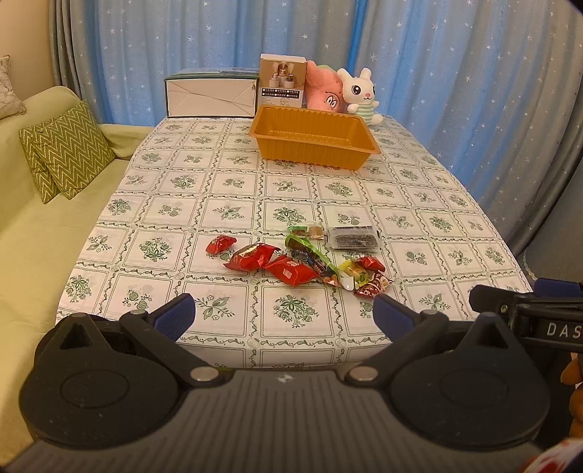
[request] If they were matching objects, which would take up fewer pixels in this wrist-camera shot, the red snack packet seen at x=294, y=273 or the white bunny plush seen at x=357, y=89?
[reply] the white bunny plush
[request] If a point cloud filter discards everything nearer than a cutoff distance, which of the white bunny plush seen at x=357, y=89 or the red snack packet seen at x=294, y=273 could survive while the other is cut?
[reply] the white bunny plush
